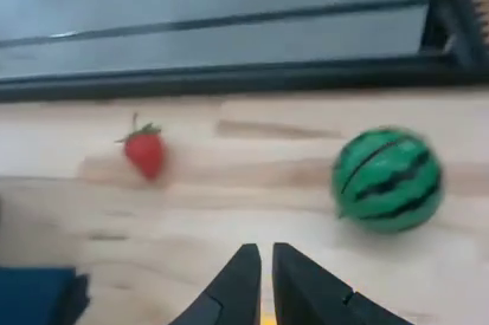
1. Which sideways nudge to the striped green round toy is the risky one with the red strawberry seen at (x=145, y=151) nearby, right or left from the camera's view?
left
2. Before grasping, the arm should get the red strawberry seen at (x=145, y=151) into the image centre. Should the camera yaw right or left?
left
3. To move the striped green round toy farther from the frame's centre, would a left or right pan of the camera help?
left
